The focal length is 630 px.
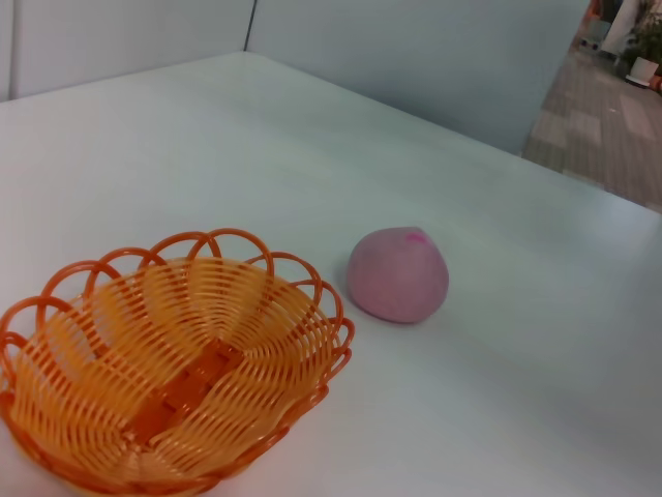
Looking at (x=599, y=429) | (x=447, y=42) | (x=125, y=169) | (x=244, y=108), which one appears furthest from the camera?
(x=447, y=42)

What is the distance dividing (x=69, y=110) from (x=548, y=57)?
54.9 centimetres

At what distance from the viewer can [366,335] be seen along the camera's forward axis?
0.38 meters

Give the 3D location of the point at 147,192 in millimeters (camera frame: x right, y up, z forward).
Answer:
(-127, 43, 455)

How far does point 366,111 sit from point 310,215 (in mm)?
324

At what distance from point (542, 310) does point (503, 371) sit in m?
0.10

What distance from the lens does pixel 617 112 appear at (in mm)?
4539

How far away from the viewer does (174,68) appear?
0.71 metres

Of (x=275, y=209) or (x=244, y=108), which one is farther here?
(x=244, y=108)

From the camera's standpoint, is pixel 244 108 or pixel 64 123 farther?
pixel 244 108

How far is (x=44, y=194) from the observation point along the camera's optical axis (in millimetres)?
414

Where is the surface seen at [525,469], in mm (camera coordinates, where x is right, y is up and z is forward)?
(102, -110, 322)

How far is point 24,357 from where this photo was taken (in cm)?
24.3

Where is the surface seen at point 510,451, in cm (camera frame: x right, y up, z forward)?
(9.6, -10.4, 32.9)

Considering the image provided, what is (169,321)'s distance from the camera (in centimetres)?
30.6

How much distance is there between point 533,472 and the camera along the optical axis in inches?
12.63

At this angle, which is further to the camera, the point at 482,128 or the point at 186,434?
the point at 482,128

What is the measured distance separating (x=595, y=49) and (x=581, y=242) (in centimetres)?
615.5

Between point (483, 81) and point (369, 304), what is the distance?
505 millimetres

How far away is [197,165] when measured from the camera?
20.29 inches

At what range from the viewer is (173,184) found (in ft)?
1.56

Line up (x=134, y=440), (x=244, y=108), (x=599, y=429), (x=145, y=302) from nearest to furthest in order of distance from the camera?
(x=134, y=440), (x=145, y=302), (x=599, y=429), (x=244, y=108)

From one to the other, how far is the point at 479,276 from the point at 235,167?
21.9 cm
